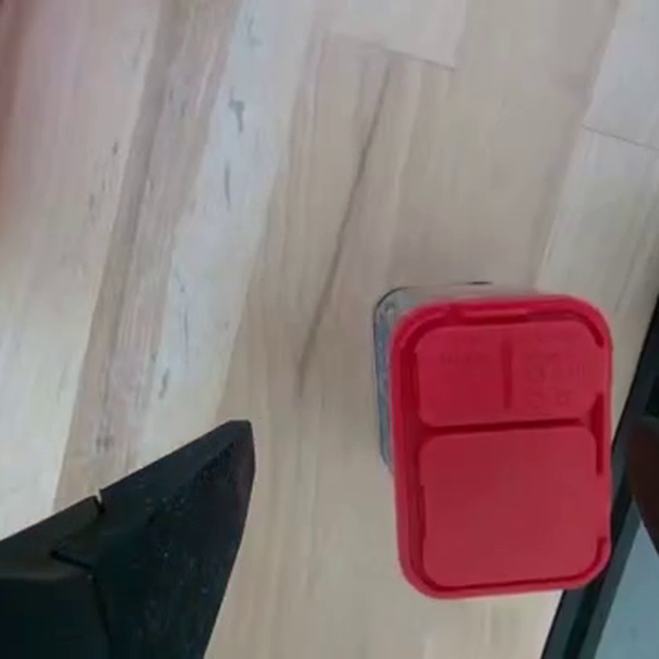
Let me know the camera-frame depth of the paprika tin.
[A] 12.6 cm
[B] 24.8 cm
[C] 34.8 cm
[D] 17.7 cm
[A]
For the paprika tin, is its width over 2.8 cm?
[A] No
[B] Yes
[B]
